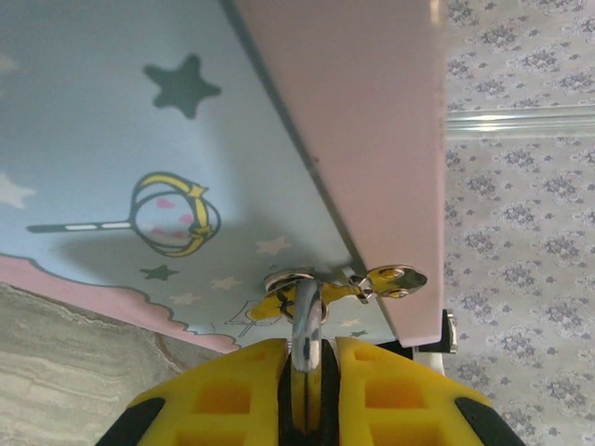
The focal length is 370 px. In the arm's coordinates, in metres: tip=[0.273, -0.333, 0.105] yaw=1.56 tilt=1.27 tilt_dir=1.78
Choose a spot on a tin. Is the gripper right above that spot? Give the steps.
Tin: at (140, 139)
Where the gripper would land: (58, 308)
Gap right in the picture ≈ -0.041 m, ignoring height (the point only appears right of the landing spot because of the viewpoint)
Gap up in the picture ≈ 0.056 m
Picture right, in the arm's axes = (cos(yaw), sin(yaw)) = (cos(1.56), sin(1.56)) = (0.011, 1.000)
Picture up, in the arm's axes = (-sin(yaw), cos(yaw)) = (-1.000, 0.011)
Move = gap right * picture right + gap up * picture up = -0.041 * (0.011, 1.000) + 0.056 * (-1.000, 0.011) = (-0.056, -0.040) m
Goal = tip + move = (0.273, -0.333) + (-0.056, -0.040) = (0.217, -0.373) m
Length of the move = sqrt((-0.056)^2 + (-0.040)^2) = 0.069 m
Lined up (within 0.02 m)? 0.069 >= 0.02, so no
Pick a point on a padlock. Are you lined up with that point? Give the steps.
Padlock: at (304, 311)
Where the gripper would land: (58, 308)
Gap right in the picture ≈ -0.014 m, ignoring height (the point only appears right of the landing spot because of the viewpoint)
Gap up in the picture ≈ 0.021 m
Picture right, in the arm's axes = (cos(yaw), sin(yaw)) = (cos(1.56), sin(1.56)) = (0.011, 1.000)
Picture up, in the arm's axes = (-sin(yaw), cos(yaw)) = (-1.000, 0.011)
Move = gap right * picture right + gap up * picture up = -0.014 * (0.011, 1.000) + 0.021 * (-1.000, 0.011) = (-0.021, -0.014) m
Goal = tip + move = (0.273, -0.333) + (-0.021, -0.014) = (0.252, -0.347) m
Length of the move = sqrt((-0.021)^2 + (-0.014)^2) = 0.025 m
Lined up (within 0.02 m)? 0.025 >= 0.02, so no
